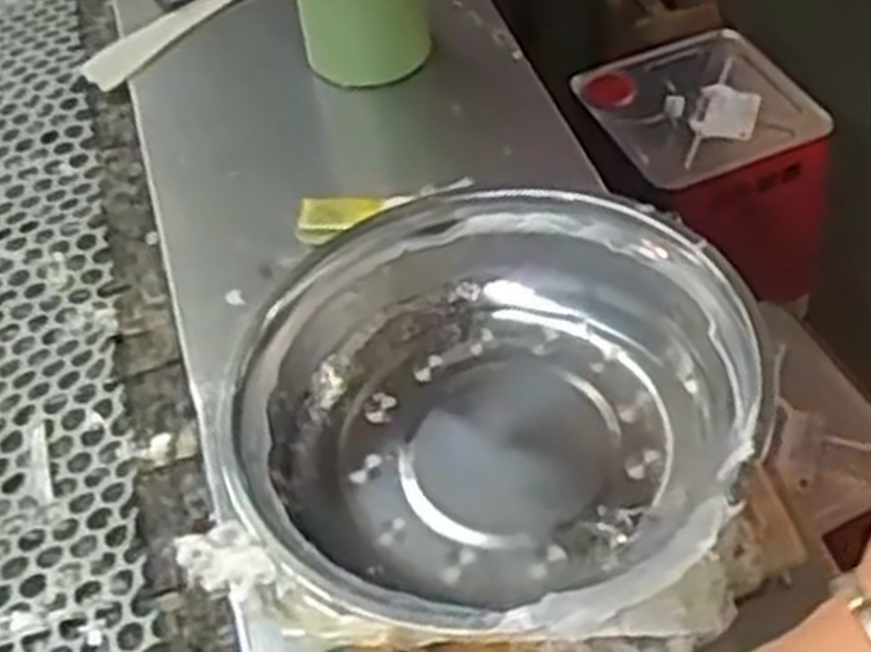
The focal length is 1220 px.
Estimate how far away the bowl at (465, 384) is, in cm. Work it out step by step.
Opposite edges: (221, 414), (774, 414)
Physical size: about 23.2 cm
Apparent size = 774 - 221 = 553 px
Depth = focal length * physical size / apparent size = 1220 * 23.2 / 553 = 51.2 cm
